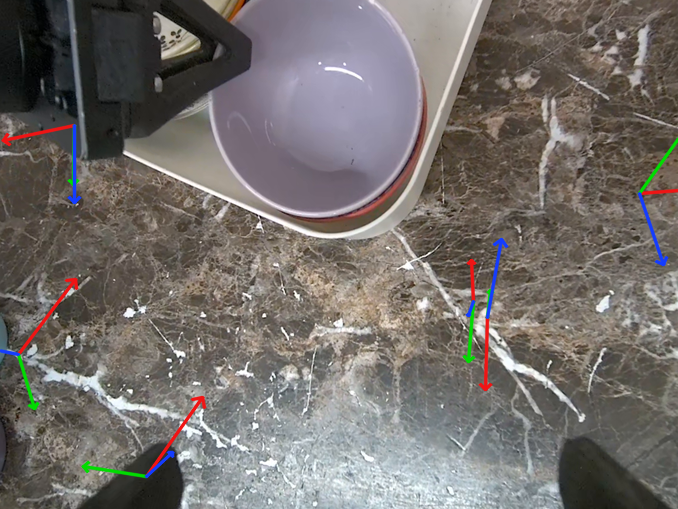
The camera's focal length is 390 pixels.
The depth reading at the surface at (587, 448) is 84 millimeters.
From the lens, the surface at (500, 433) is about 249 millimeters away.
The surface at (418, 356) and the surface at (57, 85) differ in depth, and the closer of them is the surface at (57, 85).
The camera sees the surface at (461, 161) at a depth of 266 millimeters.
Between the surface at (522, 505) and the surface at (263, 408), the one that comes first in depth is the surface at (522, 505).
